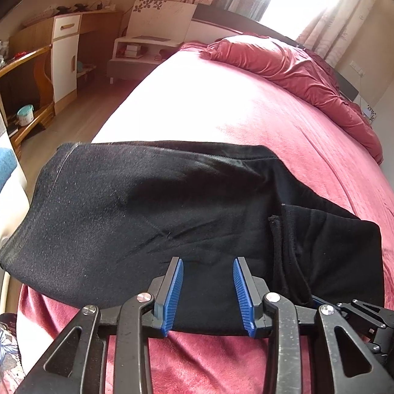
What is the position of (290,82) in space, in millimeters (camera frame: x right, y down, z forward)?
(523, -674, 830)

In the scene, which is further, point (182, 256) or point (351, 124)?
point (351, 124)

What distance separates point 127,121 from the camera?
0.305 meters

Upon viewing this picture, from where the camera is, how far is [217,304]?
15.1 cm

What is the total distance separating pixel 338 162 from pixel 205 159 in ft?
1.621

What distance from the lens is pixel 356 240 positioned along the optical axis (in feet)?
0.674

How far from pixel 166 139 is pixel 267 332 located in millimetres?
281

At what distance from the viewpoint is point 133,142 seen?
0.248m

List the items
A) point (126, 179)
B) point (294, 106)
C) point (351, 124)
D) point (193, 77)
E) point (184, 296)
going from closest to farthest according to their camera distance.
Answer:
point (184, 296) → point (126, 179) → point (193, 77) → point (294, 106) → point (351, 124)

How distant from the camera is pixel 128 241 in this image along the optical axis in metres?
0.165

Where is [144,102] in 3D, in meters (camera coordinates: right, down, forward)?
(-0.115, -0.206, 0.357)

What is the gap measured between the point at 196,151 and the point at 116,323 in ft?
0.732

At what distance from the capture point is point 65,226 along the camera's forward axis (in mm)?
156

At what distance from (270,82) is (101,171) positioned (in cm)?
101.3

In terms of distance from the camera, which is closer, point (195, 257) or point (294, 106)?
point (195, 257)

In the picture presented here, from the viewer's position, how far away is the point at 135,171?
203 millimetres

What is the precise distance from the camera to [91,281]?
13.3 centimetres
